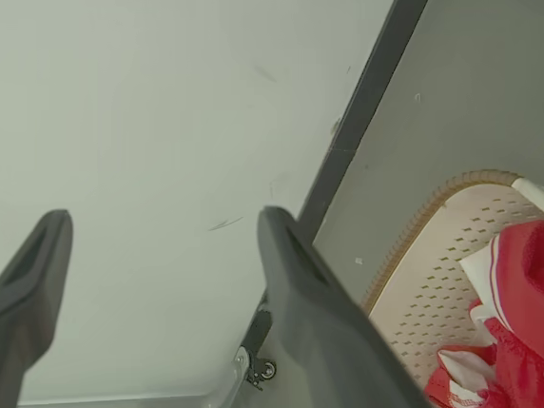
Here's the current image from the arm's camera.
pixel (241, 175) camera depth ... 721 millimeters
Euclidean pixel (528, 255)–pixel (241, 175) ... 404 millimeters
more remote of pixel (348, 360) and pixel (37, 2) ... pixel (37, 2)
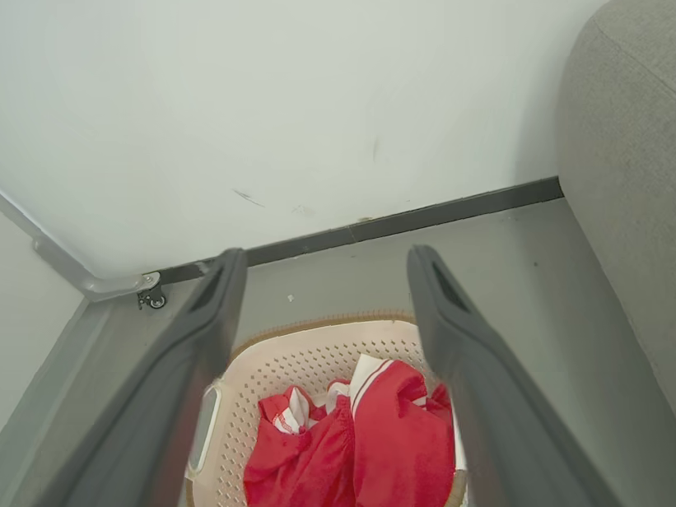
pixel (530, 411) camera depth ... 64 millimeters
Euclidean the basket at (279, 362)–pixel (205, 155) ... 373 millimeters
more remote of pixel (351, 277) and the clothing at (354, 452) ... pixel (351, 277)
